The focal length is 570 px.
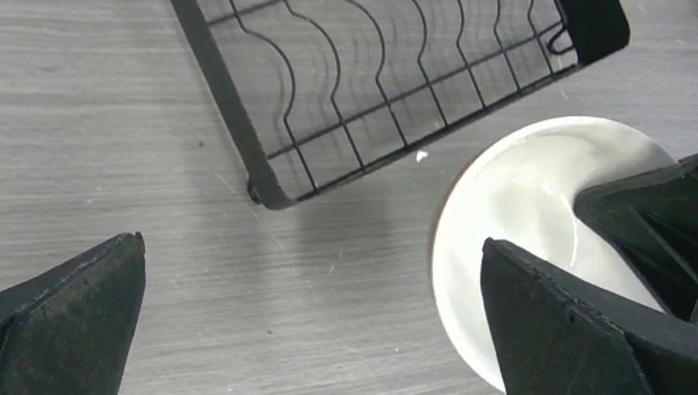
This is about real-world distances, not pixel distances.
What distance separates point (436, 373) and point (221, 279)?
165 millimetres

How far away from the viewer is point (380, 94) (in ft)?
1.333

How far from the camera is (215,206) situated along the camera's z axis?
358 millimetres

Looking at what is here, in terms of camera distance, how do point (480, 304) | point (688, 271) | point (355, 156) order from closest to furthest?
point (688, 271), point (480, 304), point (355, 156)

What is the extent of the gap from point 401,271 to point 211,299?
13.2cm

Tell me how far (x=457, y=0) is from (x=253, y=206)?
8.75 inches

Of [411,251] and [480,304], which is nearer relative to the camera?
[480,304]

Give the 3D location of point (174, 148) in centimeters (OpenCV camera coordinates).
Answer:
(-10.9, -3.1, 35.2)

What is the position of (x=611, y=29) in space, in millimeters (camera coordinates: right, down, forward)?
(188, -121, 415)

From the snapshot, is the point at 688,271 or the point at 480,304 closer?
the point at 688,271

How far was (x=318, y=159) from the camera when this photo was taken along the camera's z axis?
1.267ft

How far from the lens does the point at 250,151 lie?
317mm

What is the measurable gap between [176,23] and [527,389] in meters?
0.319

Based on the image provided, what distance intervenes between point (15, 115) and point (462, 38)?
0.312 m

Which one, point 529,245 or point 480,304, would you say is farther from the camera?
point 529,245

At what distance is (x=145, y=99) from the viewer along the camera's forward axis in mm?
348

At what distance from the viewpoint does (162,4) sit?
0.356 meters

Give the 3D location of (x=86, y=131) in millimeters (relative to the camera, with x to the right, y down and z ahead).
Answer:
(-158, -40, 333)

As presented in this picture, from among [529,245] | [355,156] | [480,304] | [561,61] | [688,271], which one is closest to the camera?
[688,271]

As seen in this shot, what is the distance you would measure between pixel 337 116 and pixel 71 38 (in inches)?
6.88

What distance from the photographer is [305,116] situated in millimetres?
385

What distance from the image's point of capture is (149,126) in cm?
34.7

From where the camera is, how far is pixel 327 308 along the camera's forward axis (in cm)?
37.9
